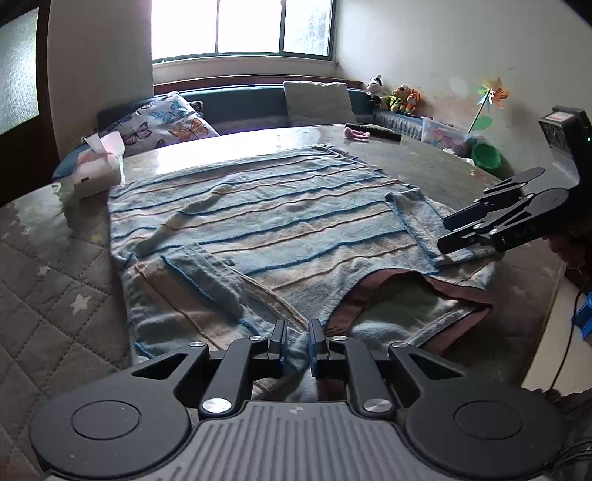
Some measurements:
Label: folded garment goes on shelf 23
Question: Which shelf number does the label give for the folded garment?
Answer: The label says it goes on shelf 23.

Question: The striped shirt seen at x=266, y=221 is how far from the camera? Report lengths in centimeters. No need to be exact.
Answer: 30 cm

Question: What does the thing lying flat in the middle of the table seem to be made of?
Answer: Woven fabric

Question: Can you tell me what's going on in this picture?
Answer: A striped garment is spread out on a table with a black gripper in front of it and another reaching in from the right, while a sofa with cushions and soft toys sits by a window behind.

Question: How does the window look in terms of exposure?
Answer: Very bright and overexposed

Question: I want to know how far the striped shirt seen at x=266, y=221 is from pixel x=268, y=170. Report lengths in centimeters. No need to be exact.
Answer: 16 cm

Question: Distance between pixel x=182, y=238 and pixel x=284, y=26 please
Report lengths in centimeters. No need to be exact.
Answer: 315 cm

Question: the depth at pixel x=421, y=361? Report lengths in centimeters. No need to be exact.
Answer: 8 cm

